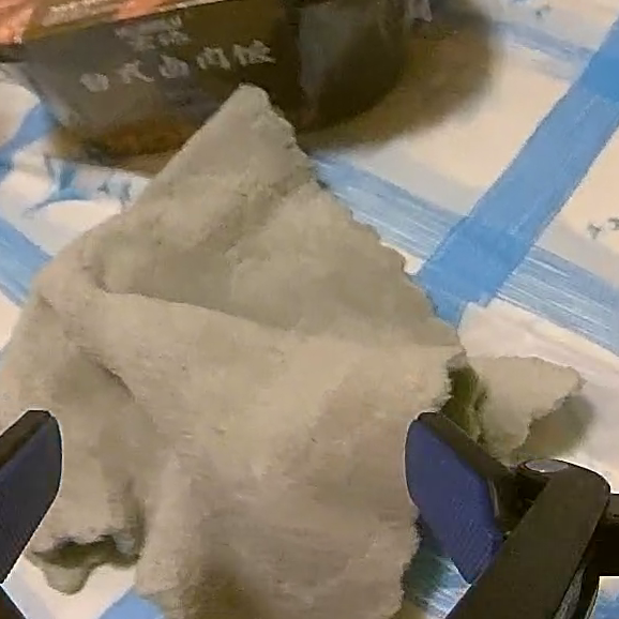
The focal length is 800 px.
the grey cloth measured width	15.1 cm
